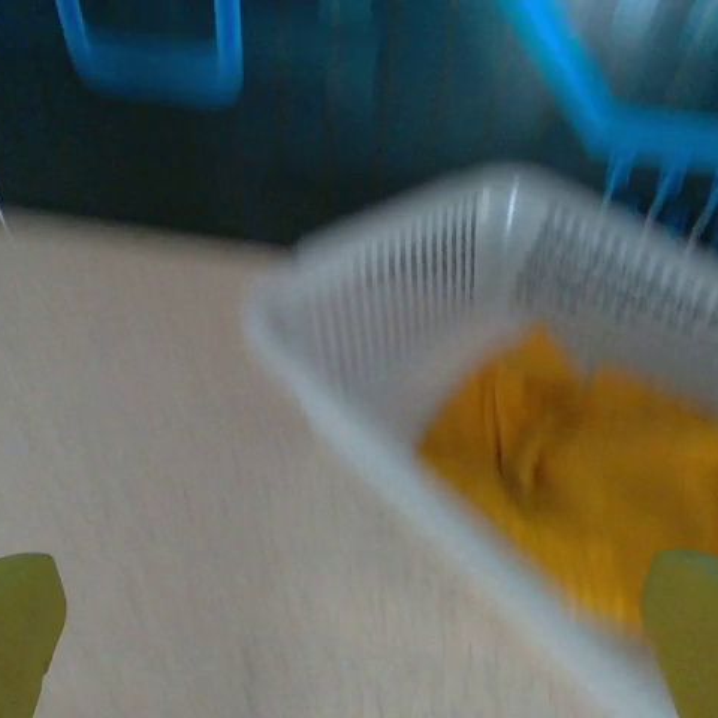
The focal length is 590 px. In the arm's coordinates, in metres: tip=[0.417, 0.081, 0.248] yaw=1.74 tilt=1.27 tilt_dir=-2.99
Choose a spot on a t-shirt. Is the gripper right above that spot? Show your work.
T-shirt: at (609, 464)
Spot straight below the gripper: below the picture
Error right in the picture ≈ 0.152 m
Error up in the picture ≈ 0.148 m
Picture right, in the arm's axes = (cos(yaw), sin(yaw)) = (cos(1.74), sin(1.74)) = (-0.168, 0.986)
Picture up, in the arm's axes = (-sin(yaw), cos(yaw)) = (-0.986, -0.168)
Move = error right × picture right + error up × picture up = 0.152 × (-0.168, 0.986) + 0.148 × (-0.986, -0.168) = (-0.171, 0.125) m
Goal = tip + move = (0.417, 0.081) + (-0.171, 0.125) = (0.246, 0.206) m
Distance to move = √((-0.171)² + 0.125²) = 0.212 m
Lined up (within 0.02 m)? 0.212 ≥ 0.02, so no
